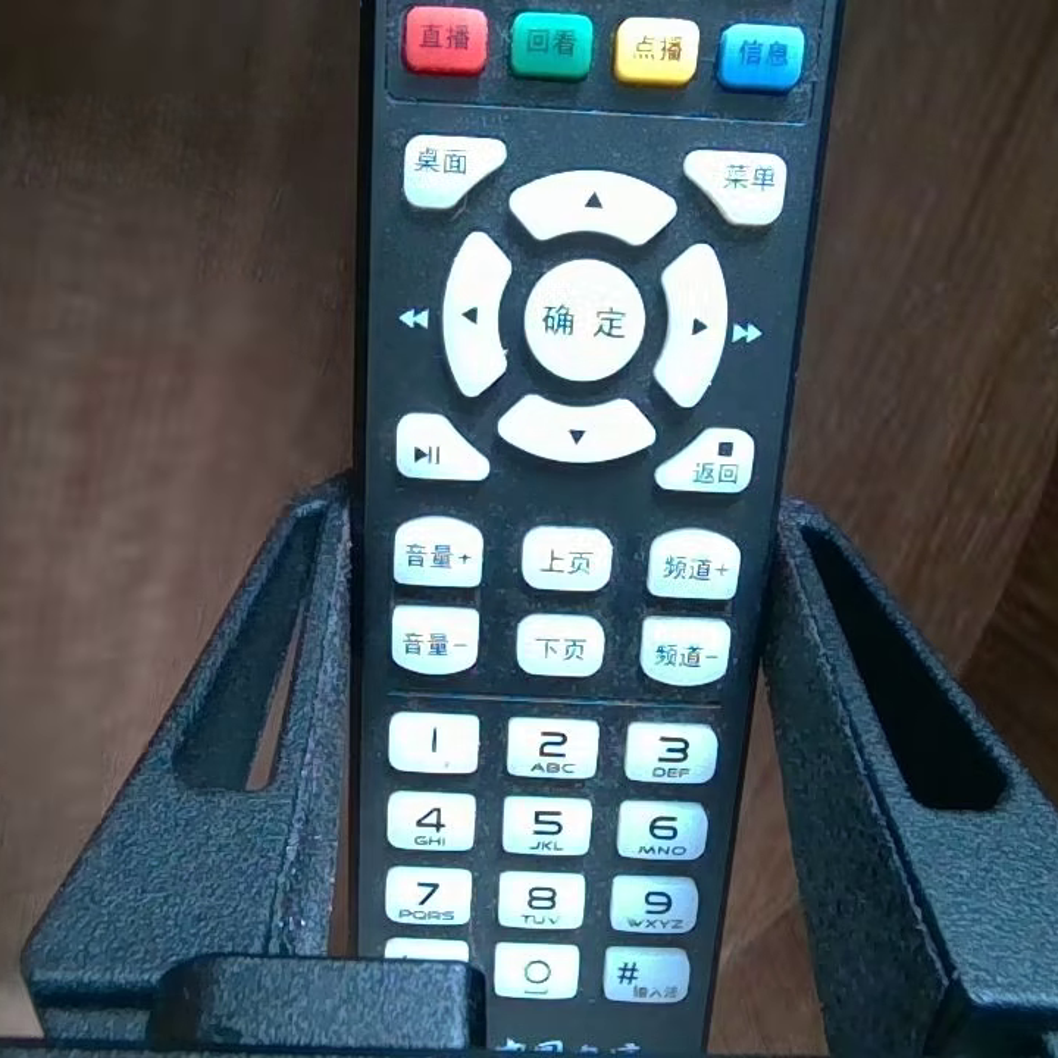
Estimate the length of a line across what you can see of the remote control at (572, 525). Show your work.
Physical size ≈ 4.8 cm
Endpoints: (354, 522), (772, 528)
Apparent size = √((772 − 354)² + (528 − 522)²) = 418 px
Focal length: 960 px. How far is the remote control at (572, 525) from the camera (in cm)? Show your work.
Distance from the camera = focal length × physical size ÷ apparent size = 960 × 4.8 ÷ 418 = 11.0 cm
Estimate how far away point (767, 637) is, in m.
0.11
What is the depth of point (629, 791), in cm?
11.8
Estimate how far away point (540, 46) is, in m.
0.10
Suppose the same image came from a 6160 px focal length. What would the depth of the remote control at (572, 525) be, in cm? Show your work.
Distance from the camera = focal length × physical size ÷ apparent size = 6160 × 4.8 ÷ 418 = 70.7 cm
